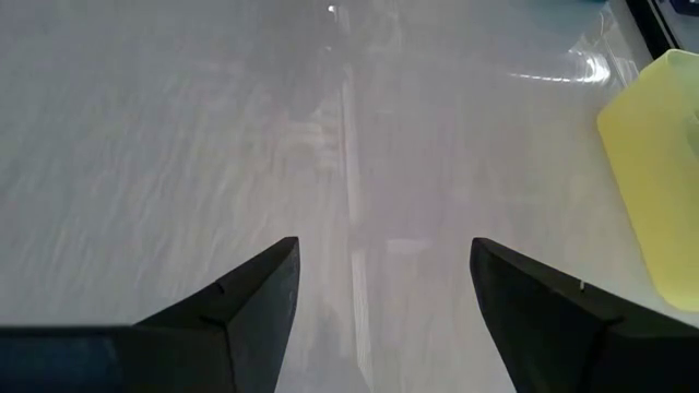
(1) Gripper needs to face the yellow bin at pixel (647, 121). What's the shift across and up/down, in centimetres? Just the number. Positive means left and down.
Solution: (-21.4, -1.5)
